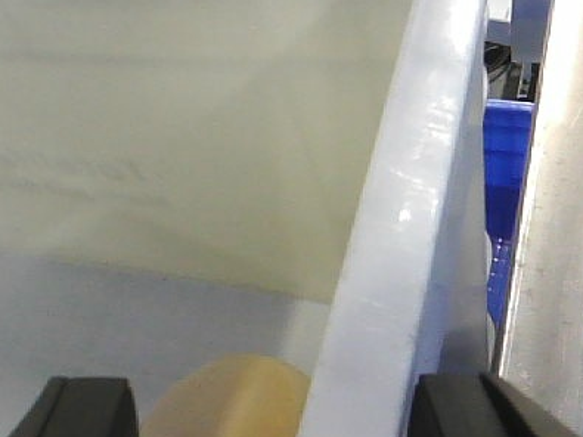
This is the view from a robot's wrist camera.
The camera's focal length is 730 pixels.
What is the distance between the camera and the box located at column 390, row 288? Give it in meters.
0.104 m
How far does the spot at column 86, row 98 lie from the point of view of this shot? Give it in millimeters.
272 mm
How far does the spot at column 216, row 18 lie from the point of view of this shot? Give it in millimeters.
210 mm
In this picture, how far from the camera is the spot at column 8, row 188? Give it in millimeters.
365 mm
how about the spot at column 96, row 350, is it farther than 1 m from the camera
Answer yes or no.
no
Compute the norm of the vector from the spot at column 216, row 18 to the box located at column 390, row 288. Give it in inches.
5.1 in
